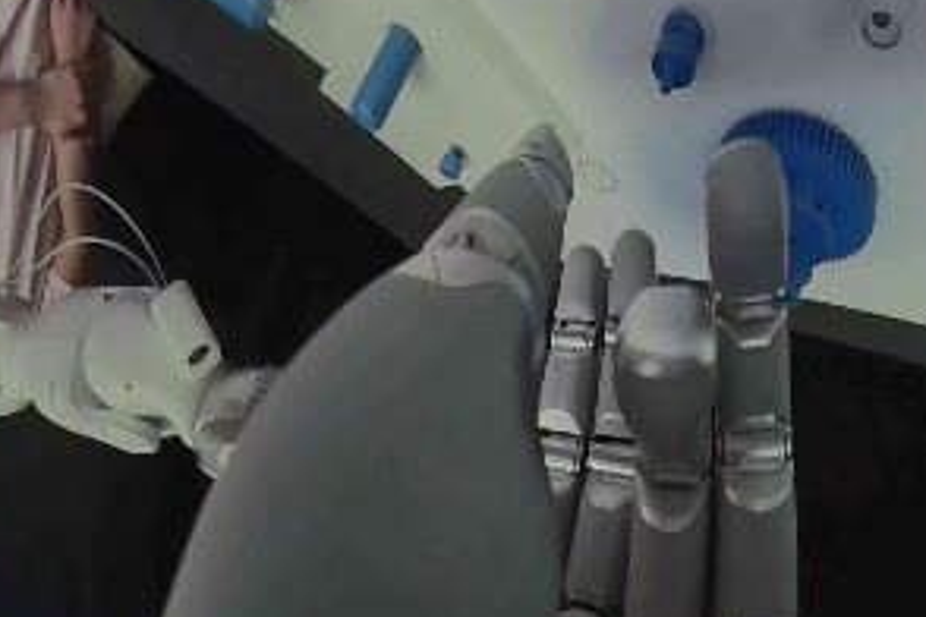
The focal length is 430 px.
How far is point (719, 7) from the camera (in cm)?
9.8
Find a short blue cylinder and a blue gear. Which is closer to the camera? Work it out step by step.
Short blue cylinder: pixel (398, 55), depth ≈ 16.7 cm
Blue gear: pixel (833, 196), depth ≈ 11.0 cm
Compare the depths: 11.0 < 16.7
Closer to the camera: blue gear
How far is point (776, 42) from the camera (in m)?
0.095
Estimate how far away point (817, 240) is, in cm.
12.3
